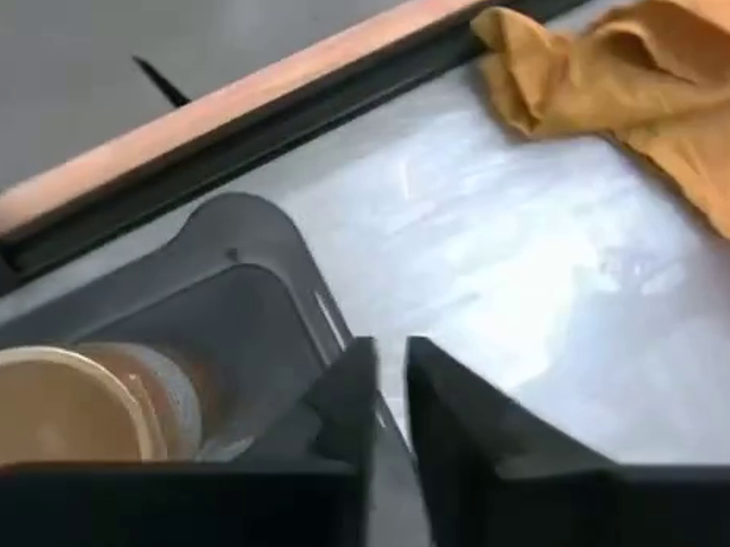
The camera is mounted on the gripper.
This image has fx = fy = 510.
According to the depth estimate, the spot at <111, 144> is 24.4 cm from the camera.
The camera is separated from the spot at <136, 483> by 3.3 cm.
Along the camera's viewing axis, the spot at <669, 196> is 27.6 cm out.
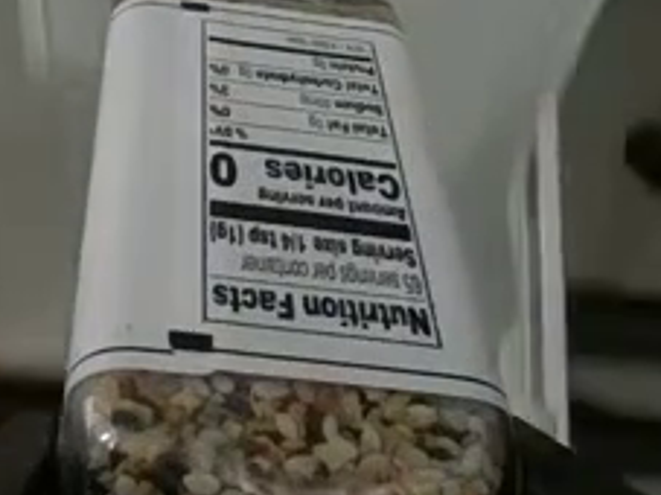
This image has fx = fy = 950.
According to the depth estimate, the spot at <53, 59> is 25.1 cm from the camera.
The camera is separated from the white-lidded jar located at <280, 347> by 8.6 cm.
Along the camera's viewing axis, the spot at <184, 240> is 9.2 cm out.
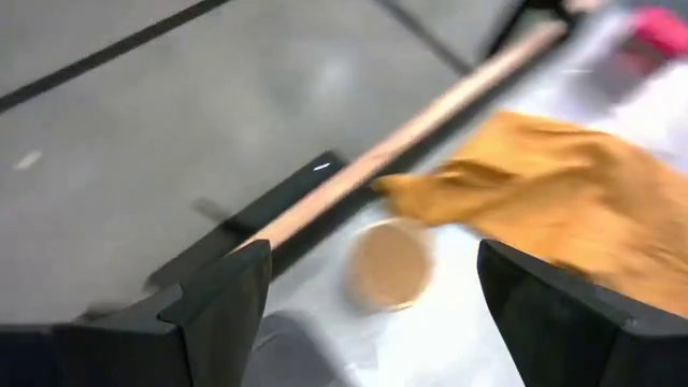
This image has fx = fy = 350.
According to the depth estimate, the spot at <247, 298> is 8.6 cm from the camera.
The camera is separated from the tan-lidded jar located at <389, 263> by 22.1 cm.
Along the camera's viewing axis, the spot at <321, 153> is 129.9 cm out.
